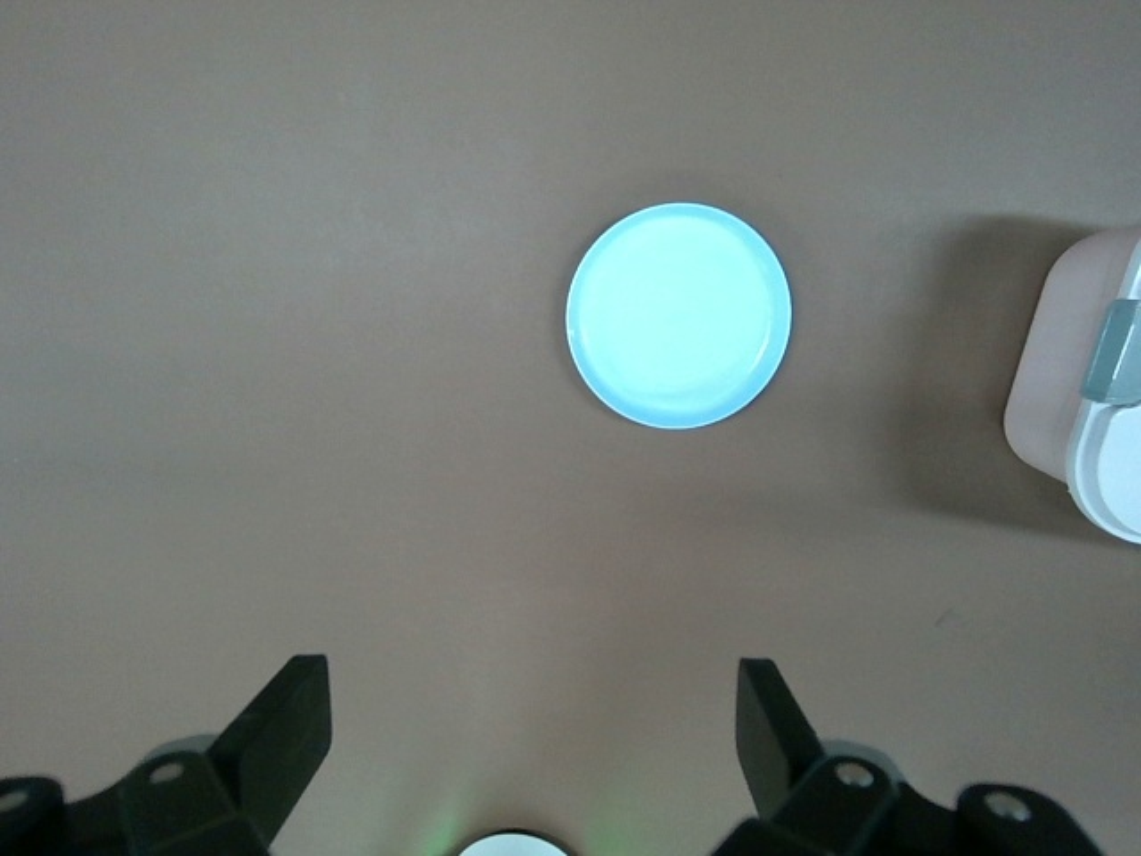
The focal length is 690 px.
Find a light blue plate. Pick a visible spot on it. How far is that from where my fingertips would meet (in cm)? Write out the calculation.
Where the fingertips would meet: pixel (532, 697), depth ≈ 16.4 cm
Light blue plate: pixel (680, 304), depth ≈ 58.5 cm
Ahead = object depth - fingertip depth = 58.5 - 16.4 = 42.1 cm
Right of the fingertips ≈ 9.8 cm
Down from the fingertips ≈ -17.4 cm
Total distance = sqrt(ahead^2 + right^2 + down^2) = sqrt(42.1^2 + 9.8^2 + (-17.4)^2) = 46.6 cm
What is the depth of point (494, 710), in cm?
67.9
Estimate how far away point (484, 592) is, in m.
0.655
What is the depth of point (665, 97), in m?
0.559
